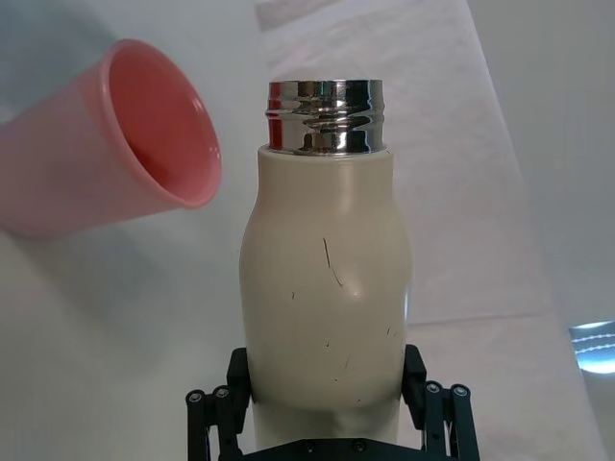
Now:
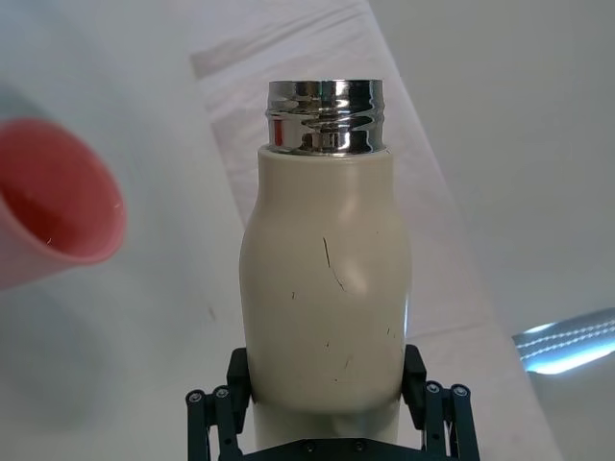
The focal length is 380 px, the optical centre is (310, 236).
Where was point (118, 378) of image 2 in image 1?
[187, 329]
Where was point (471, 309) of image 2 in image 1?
[528, 298]
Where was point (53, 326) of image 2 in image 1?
[132, 269]
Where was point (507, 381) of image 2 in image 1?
[558, 376]
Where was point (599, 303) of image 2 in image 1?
out of view
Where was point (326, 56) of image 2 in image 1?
[399, 14]
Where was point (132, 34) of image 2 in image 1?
out of view
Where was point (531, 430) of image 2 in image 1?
[578, 428]
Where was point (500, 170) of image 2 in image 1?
[569, 154]
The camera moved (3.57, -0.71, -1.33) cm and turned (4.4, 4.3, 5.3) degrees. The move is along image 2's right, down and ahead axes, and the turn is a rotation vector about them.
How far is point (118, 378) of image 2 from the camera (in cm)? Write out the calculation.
In image 1: (187, 329)
Lens distortion: small
Without the rotation = (187, 329) rotated by (-4.4, -4.3, -5.3) degrees = (162, 377)
Disparity in x = 162 - 118 = 44 px
Pixels from centre = 162 - 310 = -148 px
Depth = (focal length * move right - pixels from centre * move ahead) / disparity = (380 * 3.57 - (-148) * (-1.33)) / 44 = (1356.6 - 196.84) / 44 = 1159.76 / 44 = 26.4 cm
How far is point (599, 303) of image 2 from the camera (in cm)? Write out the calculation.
In image 1: out of view, so can't triangulate
Depth by eye ~ 71.7 cm
